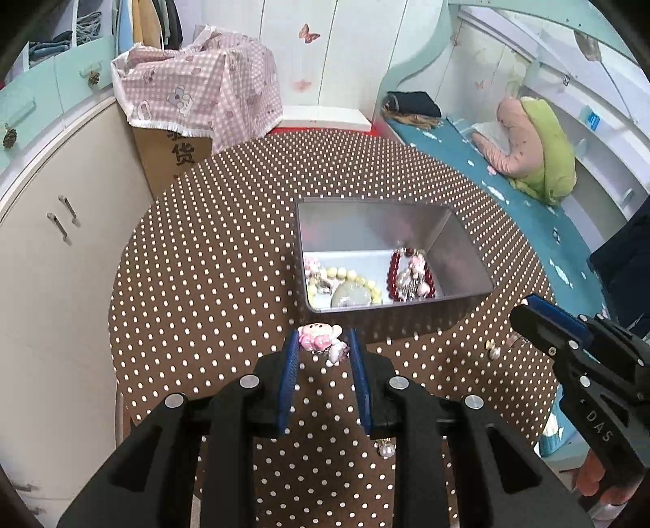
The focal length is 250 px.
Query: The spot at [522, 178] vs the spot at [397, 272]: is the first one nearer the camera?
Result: No.
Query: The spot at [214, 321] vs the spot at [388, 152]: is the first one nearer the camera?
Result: Yes.
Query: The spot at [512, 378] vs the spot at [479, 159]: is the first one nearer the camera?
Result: Yes.
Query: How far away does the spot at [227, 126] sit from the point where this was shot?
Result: Close to 71.0 centimetres.
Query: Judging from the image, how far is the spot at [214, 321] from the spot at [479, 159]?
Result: It comes to 159.6 centimetres.
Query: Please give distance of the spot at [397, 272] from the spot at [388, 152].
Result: Roughly 26.6 centimetres.
